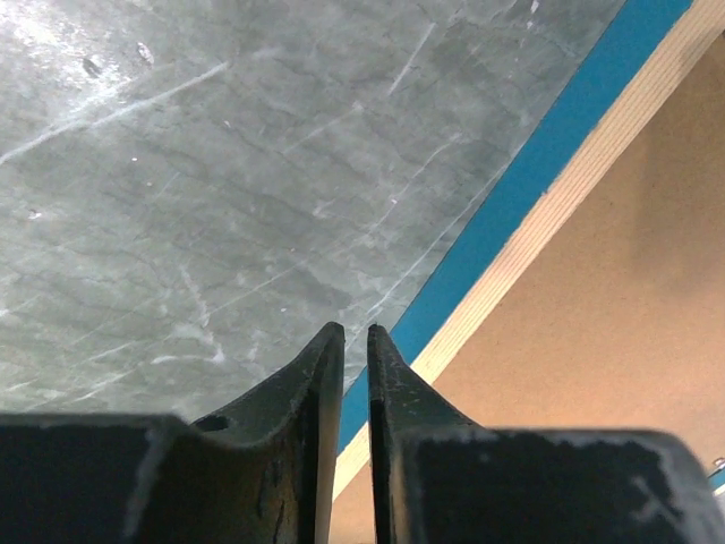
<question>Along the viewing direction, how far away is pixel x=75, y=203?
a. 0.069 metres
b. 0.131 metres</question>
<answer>b</answer>
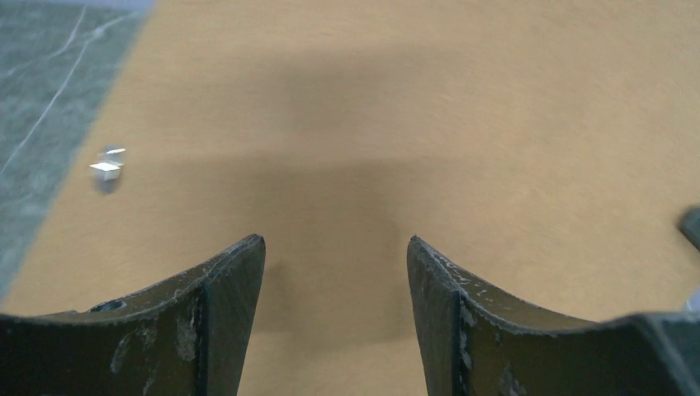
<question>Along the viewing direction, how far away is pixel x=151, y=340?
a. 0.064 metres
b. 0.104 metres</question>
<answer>a</answer>
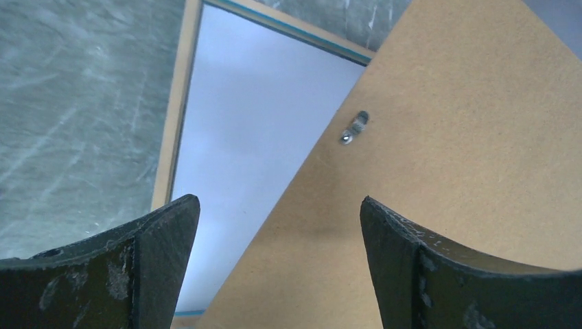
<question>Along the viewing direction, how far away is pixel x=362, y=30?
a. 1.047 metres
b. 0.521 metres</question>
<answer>b</answer>
